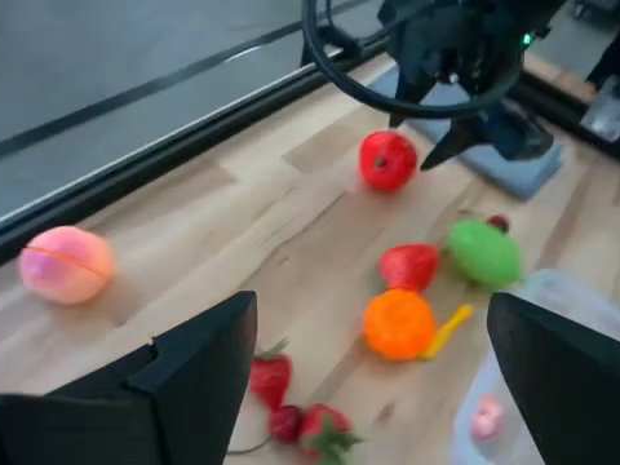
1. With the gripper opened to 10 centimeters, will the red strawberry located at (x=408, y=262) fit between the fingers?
Yes
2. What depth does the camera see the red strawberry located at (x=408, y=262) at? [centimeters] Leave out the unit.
32.9
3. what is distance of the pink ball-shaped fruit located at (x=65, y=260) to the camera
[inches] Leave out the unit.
10.5
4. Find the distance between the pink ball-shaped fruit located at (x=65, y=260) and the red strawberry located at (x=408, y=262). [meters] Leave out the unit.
0.240
